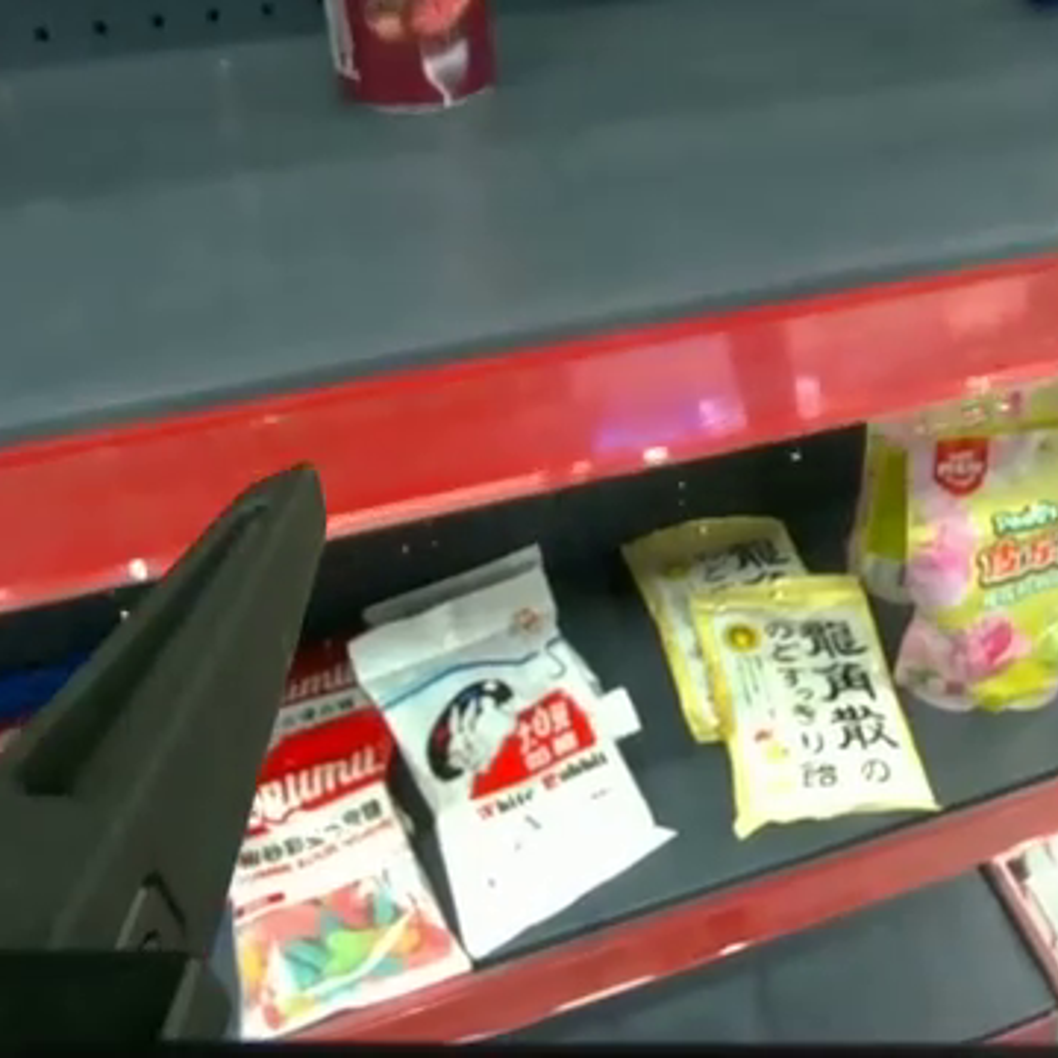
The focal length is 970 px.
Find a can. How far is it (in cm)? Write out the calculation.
Position in the image: (427, 72)
Edges: (333, 55), (492, 55)
Apparent size = 492 − 333 = 159 px
Real size ≈ 6.5 cm
Distance = focal length × real size ÷ apparent size = 970 × 6.5 ÷ 159 = 39.7 cm
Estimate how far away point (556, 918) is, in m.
0.578
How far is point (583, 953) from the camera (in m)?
0.577
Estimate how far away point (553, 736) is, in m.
0.617
